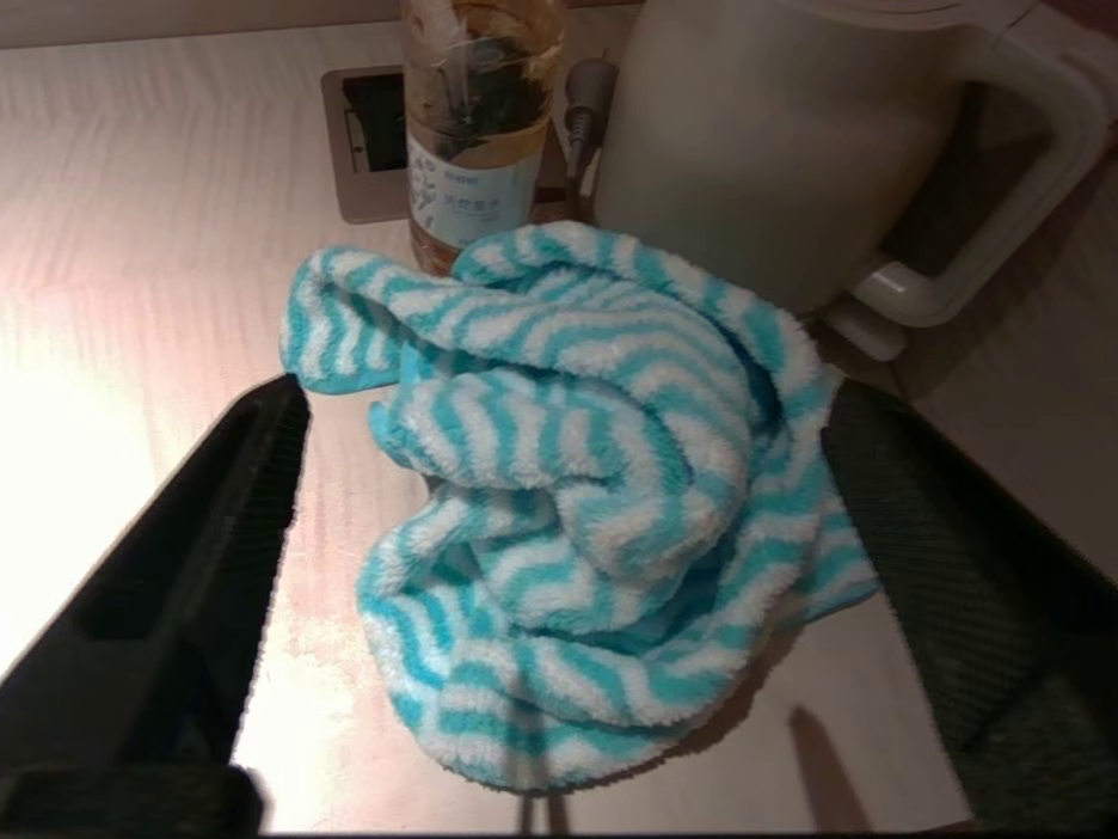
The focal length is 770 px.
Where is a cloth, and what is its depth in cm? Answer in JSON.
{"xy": [578, 503], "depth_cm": 24.7}
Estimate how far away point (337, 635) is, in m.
0.325
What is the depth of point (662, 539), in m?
0.231
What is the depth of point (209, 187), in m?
0.444
